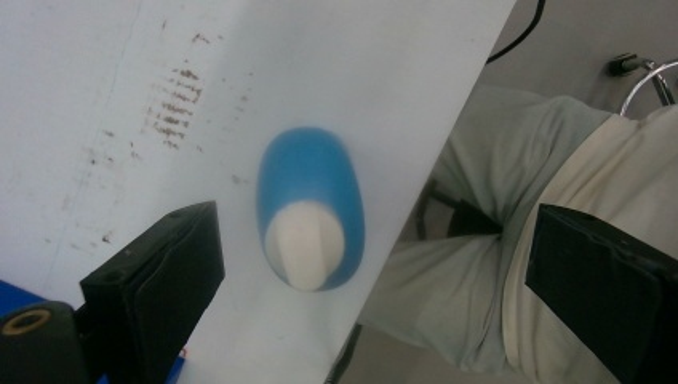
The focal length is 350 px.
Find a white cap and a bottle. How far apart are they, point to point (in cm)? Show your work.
White cap: at (298, 255), depth ≈ 13.8 cm
Bottle: at (309, 210), depth ≈ 14.3 cm
Offset across the image ≈ 1.8 cm
Depth offset = 14.3 - 13.8 = 0.5 cm
Distance = sqrt(offset across the image^2 + depth offset^2) = sqrt(1.8^2 + 0.5^2) = 1.9 cm
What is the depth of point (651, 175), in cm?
36.8
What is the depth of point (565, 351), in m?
0.386
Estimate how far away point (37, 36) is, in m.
0.310
